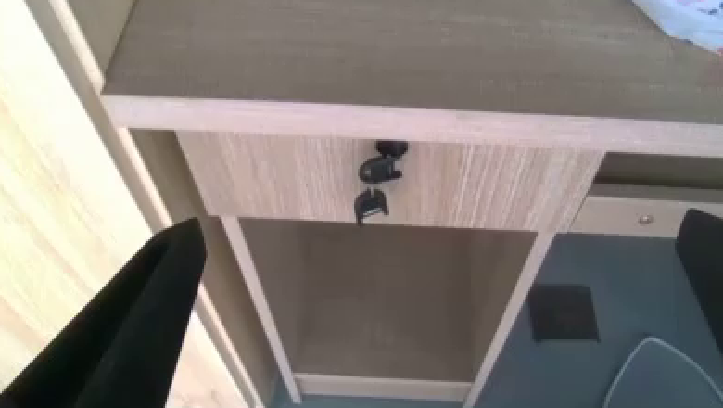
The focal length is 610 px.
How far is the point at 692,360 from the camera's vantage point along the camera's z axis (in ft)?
3.438

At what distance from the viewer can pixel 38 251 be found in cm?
50.5

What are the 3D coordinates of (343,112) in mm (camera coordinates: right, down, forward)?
(-10, -53, 367)

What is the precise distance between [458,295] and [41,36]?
2.504 feet

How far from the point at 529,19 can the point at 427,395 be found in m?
0.701

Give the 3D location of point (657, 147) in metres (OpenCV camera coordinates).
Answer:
(0.184, -0.034, 0.376)

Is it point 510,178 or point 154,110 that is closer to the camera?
point 154,110

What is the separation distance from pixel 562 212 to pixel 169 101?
12.13 inches

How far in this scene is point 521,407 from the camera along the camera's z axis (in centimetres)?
99.9

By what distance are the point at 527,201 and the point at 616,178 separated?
0.078m

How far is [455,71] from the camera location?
0.379 meters

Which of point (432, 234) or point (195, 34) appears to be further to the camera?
point (432, 234)

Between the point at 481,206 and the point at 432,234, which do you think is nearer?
the point at 481,206

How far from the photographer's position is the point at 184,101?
14.45 inches

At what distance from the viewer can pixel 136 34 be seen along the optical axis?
1.289 ft

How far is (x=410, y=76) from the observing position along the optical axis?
0.376 m

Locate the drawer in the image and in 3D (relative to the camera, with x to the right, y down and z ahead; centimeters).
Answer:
(484, 186), at (9.5, -1.2, 46.6)

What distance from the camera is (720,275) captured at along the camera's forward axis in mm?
115
